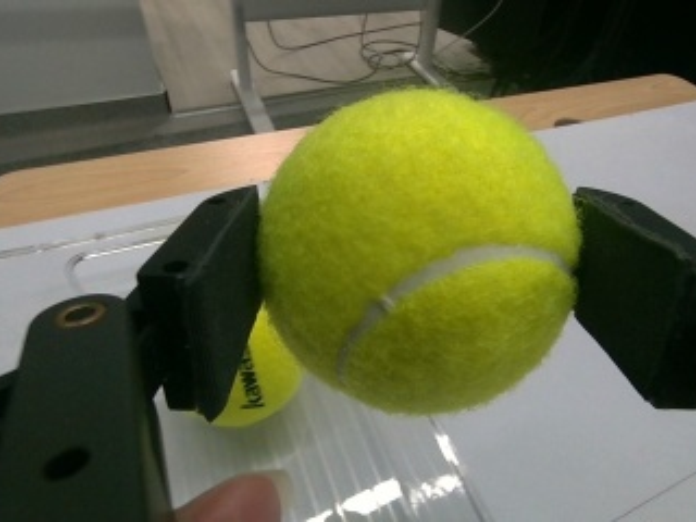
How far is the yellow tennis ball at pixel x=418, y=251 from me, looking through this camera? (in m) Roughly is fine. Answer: About 0.07 m from the camera.
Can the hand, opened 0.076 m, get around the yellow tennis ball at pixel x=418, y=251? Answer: yes
